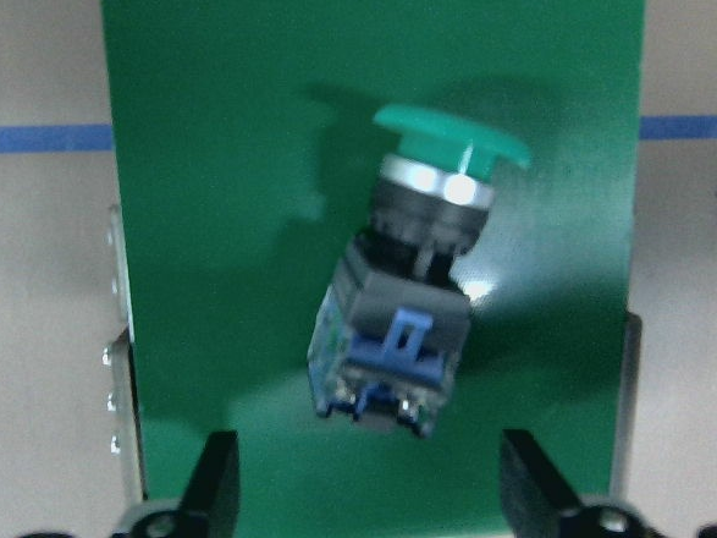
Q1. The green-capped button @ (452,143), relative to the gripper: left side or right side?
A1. right

